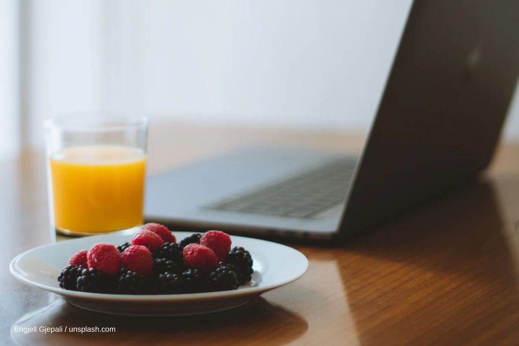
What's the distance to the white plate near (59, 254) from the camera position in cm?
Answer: approx. 79.1 centimeters
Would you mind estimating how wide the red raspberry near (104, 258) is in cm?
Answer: approx. 2.2 centimeters
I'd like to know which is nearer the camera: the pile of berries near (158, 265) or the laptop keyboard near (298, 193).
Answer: the pile of berries
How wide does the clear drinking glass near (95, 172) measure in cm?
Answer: approx. 7.9 centimeters
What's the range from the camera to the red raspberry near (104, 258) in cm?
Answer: approx. 72.0 centimeters
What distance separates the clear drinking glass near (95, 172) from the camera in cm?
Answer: approx. 96.2 centimeters
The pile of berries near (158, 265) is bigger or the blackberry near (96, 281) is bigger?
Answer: the pile of berries
